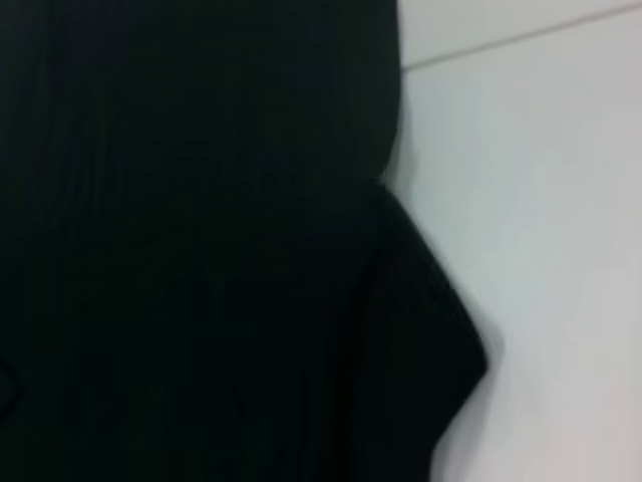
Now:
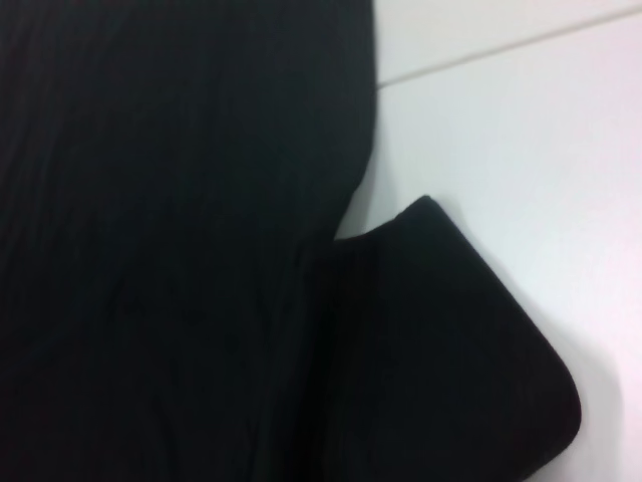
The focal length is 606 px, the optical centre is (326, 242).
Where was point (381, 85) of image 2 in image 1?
[406, 69]
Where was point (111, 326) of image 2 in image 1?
[174, 289]
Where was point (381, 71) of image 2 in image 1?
[405, 56]
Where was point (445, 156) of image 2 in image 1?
[461, 140]
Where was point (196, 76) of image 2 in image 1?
[232, 55]
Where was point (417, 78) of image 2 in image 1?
[437, 63]
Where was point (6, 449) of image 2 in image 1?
[94, 392]
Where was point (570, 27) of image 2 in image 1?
[576, 17]
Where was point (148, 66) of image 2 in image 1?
[187, 43]
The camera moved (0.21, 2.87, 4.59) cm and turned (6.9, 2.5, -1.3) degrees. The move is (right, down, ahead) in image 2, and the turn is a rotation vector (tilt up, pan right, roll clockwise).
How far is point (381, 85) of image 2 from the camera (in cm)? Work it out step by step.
In image 1: (406, 69)
Lens distortion: small
Without the rotation = (406, 69) rotated by (-6.9, -2.5, 1.3) degrees = (380, 148)
Shift in y = 148 - 85 = 63 px
Pixels from centre = 148 - 242 = -94 px
Depth = (focal length × move down - pixels from centre × move ahead) / shift = (606 × 2.87 - (-94) × 4.59) / 63 = (1739.22 - (-431.46)) / 63 = 2170.68 / 63 = 34.5 cm
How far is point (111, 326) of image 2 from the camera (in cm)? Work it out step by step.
In image 1: (174, 289)
Lens distortion: small
Without the rotation = (174, 289) rotated by (-6.9, -2.5, 1.3) degrees = (141, 361)
Shift in y = 361 - 326 = 35 px
Pixels from centre = 361 - 242 = 119 px
Depth = (focal length × move down - pixels from centre × move ahead) / shift = (606 × 2.87 - 119 × 4.59) / 35 = (1739.22 - 546.21) / 35 = 1193.01 / 35 = 34.1 cm
